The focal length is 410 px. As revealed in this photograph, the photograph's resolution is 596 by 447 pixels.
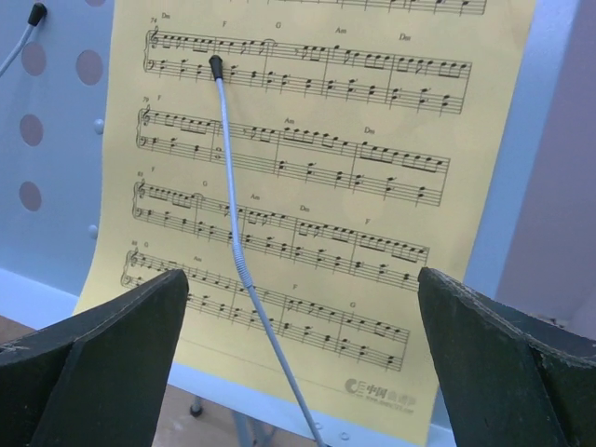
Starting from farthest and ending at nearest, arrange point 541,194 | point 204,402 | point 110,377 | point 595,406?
1. point 204,402
2. point 541,194
3. point 110,377
4. point 595,406

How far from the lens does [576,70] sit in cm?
50.1

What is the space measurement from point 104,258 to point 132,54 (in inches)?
4.70

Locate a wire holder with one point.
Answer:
[230, 205]

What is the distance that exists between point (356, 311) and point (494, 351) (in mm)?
128

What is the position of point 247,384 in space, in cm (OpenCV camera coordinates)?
(-2.8, 8.7, 21.9)

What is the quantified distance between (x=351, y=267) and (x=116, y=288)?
141 mm

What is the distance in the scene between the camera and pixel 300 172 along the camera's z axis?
214 mm

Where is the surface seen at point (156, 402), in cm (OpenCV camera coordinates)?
(-4.2, 5.3, 11.9)

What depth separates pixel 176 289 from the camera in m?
0.14

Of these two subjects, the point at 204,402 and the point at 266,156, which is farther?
the point at 204,402

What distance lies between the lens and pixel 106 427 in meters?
0.09

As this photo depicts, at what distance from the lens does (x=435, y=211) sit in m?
0.20

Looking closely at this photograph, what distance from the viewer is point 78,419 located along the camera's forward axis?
0.08 metres

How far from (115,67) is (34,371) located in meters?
0.21

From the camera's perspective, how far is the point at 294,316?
0.22 metres

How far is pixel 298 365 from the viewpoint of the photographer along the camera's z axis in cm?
21.8

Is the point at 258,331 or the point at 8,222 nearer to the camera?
the point at 258,331
